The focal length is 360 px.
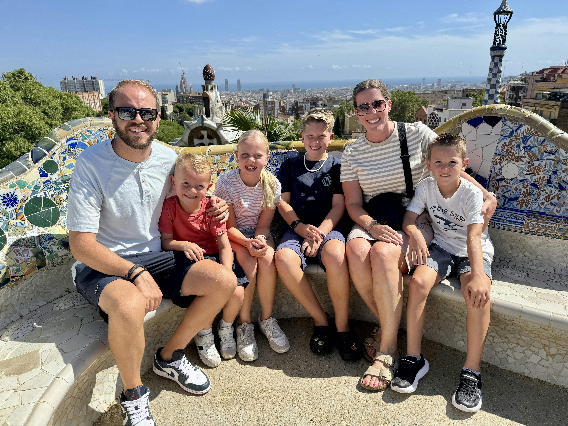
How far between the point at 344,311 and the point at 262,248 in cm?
71

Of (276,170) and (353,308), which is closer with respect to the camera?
(353,308)

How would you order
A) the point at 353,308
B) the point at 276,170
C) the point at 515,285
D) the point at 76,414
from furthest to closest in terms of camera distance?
the point at 276,170, the point at 353,308, the point at 515,285, the point at 76,414

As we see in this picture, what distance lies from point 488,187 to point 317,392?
83.2 inches

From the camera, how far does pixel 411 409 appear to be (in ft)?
6.73

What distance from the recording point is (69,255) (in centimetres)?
277

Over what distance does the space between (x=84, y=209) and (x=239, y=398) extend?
1.45 metres

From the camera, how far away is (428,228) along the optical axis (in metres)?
2.60

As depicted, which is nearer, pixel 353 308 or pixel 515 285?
pixel 515 285

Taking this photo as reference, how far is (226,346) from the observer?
8.21 ft

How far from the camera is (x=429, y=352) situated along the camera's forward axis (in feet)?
8.26

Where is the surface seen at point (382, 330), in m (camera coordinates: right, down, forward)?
(0.64, 0.76, 2.30)

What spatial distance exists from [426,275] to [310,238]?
82 centimetres

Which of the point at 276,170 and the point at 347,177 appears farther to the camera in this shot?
the point at 276,170

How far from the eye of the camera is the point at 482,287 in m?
2.08

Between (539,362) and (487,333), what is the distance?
371 mm

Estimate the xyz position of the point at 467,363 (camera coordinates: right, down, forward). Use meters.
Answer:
(1.10, 0.90, 2.13)

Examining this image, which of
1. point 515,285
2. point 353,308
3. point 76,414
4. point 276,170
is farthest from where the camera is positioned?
point 276,170

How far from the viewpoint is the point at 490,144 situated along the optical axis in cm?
290

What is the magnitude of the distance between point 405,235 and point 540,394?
122 centimetres

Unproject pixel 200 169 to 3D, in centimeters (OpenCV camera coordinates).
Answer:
(-54, -28, 228)

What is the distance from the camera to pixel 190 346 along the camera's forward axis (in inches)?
104

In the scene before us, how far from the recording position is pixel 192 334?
2.23m
